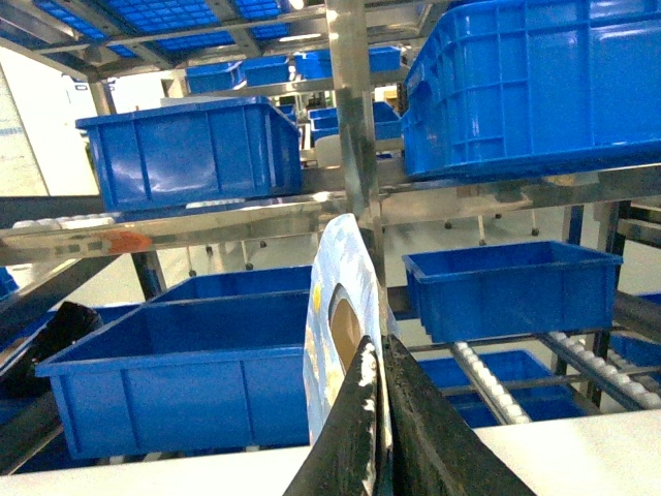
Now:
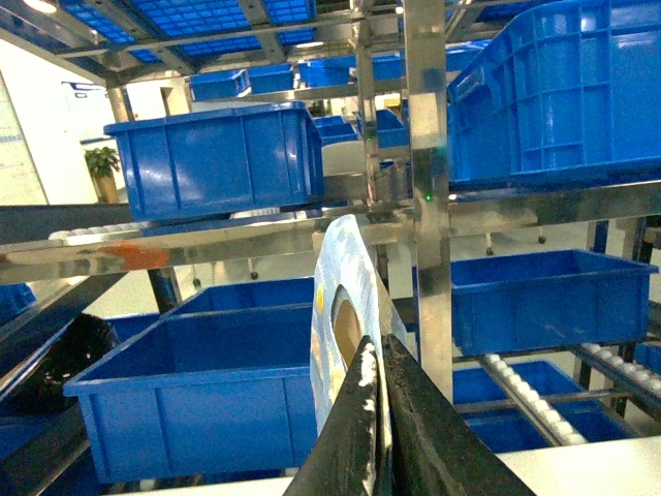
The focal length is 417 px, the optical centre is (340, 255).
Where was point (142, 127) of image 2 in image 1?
[112, 122]
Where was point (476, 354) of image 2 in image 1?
[446, 342]
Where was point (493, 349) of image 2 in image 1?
[461, 337]
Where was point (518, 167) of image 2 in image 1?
[450, 160]
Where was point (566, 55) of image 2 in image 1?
[486, 53]
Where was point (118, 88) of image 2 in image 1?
[99, 82]
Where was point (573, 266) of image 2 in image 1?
[549, 257]
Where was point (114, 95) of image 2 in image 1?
[96, 90]
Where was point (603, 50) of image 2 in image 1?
[522, 48]
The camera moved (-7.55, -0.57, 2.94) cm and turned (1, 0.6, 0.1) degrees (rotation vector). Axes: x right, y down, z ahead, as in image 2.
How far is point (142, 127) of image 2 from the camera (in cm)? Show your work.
Match in image 1: (112, 122)
Lens distortion: small
Without the rotation = (112, 122) rotated by (-1, -0.6, -0.1) degrees = (107, 130)
Parallax in x = 107 - 142 = -35 px
Pixels from centre = 107 - 340 = -233 px
Depth = (focal length × move right - pixels from centre × move ahead) / parallax = (417 × (-7.55) - (-233) × 2.94) / (-35) = (-3148.35 - (-685.02)) / (-35) = -2463.33 / (-35) = 70.4 cm
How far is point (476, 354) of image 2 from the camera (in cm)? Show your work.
Match in image 1: (446, 342)
Lens distortion: small
Without the rotation = (446, 342) rotated by (-1, -0.6, -0.1) degrees = (442, 349)
Parallax in x = 442 - 476 = -34 px
Pixels from centre = 442 - 340 = 102 px
Depth = (focal length × move right - pixels from centre × move ahead) / parallax = (417 × (-7.55) - 102 × 2.94) / (-34) = (-3148.35 - 299.88) / (-34) = -3448.23 / (-34) = 101.4 cm
